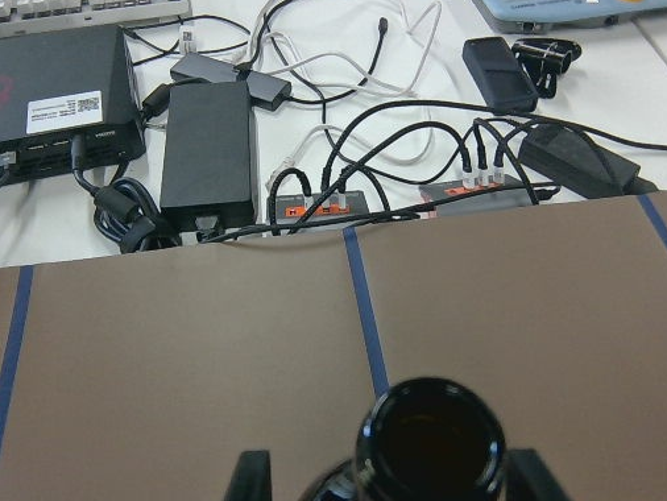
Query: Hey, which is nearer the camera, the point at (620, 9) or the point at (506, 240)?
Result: the point at (506, 240)
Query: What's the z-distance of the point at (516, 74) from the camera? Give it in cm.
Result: 69.5 centimetres
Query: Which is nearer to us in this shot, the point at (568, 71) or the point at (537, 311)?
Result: the point at (537, 311)
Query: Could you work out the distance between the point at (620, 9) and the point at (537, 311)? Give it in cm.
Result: 52.0 centimetres
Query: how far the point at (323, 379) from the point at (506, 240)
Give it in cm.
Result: 18.2 centimetres
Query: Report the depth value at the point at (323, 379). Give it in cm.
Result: 39.8 centimetres
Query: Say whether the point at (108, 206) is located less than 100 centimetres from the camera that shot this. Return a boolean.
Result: true
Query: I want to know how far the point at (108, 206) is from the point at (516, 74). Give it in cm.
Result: 46.2 centimetres
